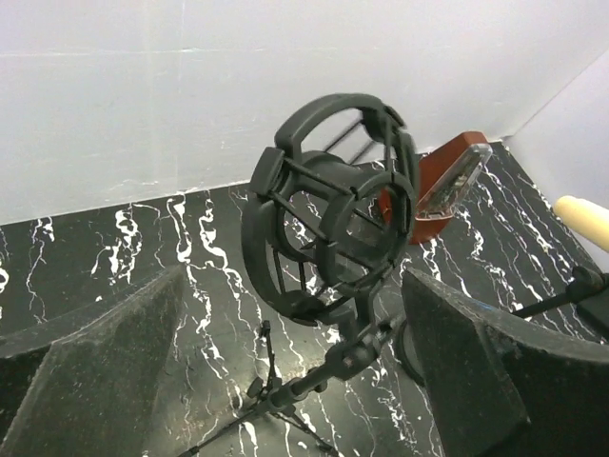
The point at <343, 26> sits 43 cm from the camera.
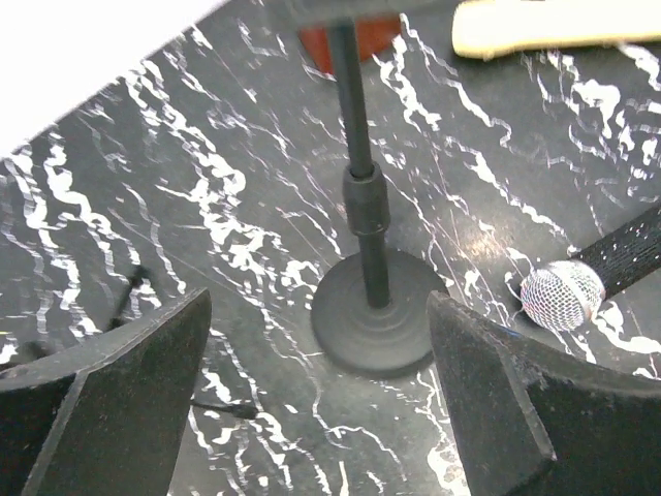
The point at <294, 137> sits 40 cm from the camera.
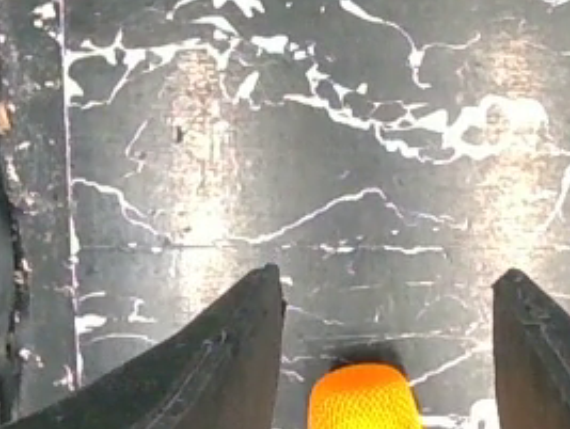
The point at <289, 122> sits 35 cm from the camera.
